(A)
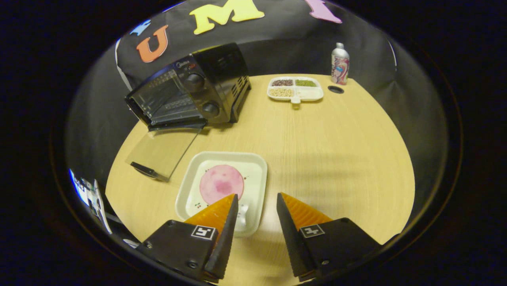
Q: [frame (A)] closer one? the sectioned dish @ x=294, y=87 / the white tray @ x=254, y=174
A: the white tray
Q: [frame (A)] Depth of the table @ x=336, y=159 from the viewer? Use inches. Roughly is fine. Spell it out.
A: seven inches
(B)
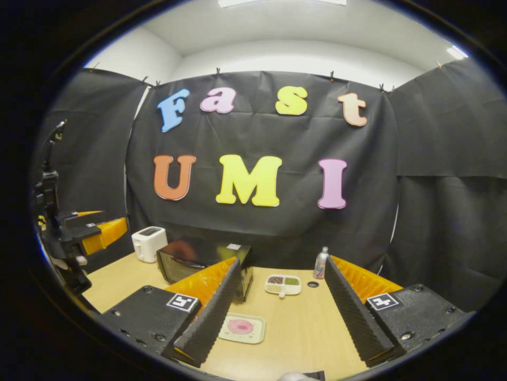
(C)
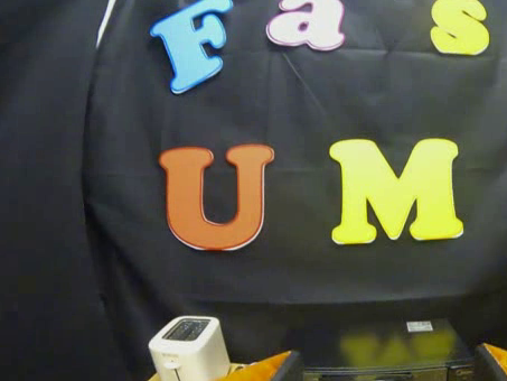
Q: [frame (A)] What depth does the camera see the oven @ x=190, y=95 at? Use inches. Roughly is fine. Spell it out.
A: eight inches
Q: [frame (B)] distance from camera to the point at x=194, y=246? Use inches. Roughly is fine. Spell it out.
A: twenty-six inches
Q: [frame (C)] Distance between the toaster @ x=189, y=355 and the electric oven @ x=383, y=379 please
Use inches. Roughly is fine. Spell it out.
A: fourteen inches
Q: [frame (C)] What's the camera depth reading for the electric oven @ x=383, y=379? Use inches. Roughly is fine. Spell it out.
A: sixteen inches
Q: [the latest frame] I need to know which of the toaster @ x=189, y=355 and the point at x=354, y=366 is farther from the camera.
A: the toaster @ x=189, y=355
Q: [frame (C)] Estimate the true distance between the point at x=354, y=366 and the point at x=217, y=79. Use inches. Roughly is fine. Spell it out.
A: thirty-three inches
